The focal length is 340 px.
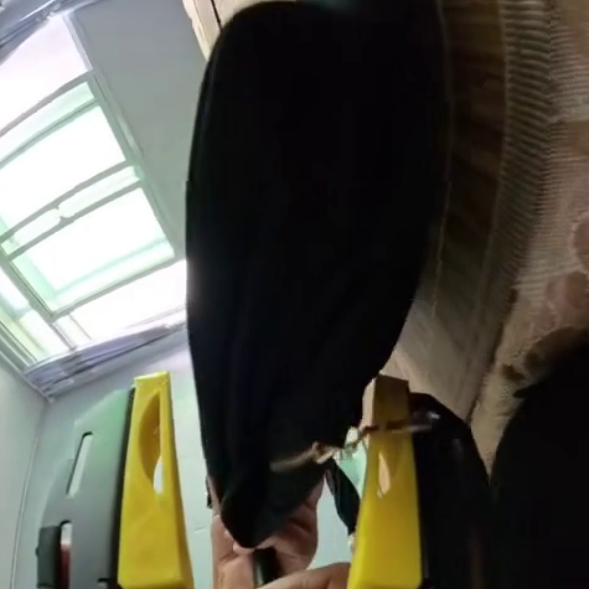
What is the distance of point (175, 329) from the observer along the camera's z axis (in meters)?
3.281

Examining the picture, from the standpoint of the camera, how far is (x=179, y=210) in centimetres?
274.0

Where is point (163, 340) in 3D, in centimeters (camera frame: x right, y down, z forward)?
(-132.1, 41.9, 330.6)

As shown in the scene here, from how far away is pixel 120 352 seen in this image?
327.2cm

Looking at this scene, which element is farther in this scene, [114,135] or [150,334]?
[150,334]

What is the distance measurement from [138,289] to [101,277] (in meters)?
0.386

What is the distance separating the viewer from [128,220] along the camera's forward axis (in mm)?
2812

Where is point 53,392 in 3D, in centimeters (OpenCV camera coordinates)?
(-283.7, 99.4, 334.0)

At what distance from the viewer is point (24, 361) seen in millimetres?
3066

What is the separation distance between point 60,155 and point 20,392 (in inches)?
99.05

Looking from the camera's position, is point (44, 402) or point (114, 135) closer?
point (114, 135)

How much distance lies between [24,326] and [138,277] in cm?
149.3

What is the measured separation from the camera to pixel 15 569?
179.1 cm

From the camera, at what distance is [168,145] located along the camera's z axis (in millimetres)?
2423

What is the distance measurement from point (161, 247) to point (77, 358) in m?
1.567

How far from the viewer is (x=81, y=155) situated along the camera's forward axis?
243.1cm

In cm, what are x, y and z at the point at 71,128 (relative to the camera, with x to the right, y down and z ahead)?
(-167.5, -141.5, 229.2)

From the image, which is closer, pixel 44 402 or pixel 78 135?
pixel 78 135

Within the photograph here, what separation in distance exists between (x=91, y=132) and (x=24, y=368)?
2.608 m

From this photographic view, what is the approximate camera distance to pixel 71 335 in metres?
3.217

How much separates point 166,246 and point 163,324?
30.18 inches
